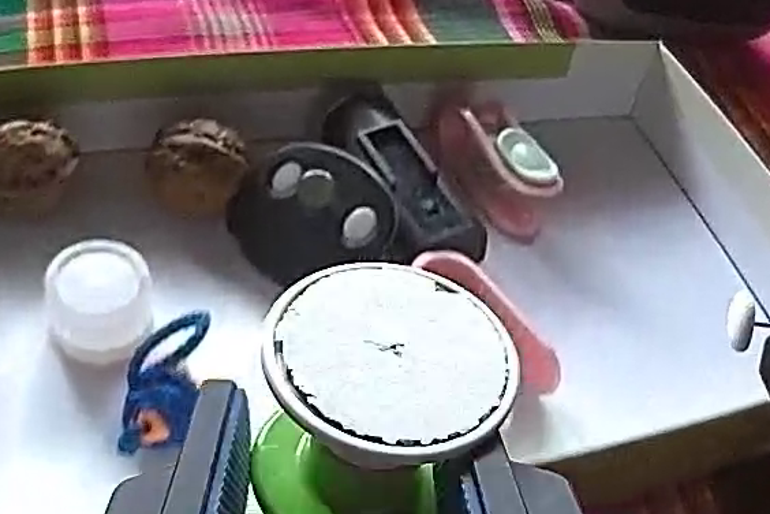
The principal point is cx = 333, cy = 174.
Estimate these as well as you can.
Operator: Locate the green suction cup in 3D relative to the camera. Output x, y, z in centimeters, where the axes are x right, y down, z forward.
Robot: (0.0, 4.3, 11.3)
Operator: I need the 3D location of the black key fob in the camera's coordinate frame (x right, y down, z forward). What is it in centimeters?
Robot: (-0.5, 0.6, 22.6)
